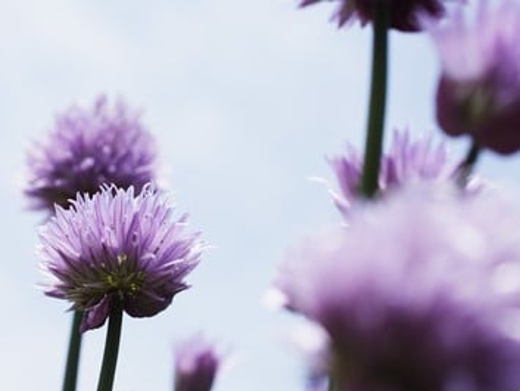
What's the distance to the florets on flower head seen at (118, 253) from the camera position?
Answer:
34.1 cm
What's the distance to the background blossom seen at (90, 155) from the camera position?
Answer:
48.5 cm
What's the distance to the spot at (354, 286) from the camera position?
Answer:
21.4 cm
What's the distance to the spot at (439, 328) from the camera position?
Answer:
21.3 cm
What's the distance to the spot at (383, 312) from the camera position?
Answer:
21.3 cm
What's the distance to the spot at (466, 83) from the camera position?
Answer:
25.6 cm
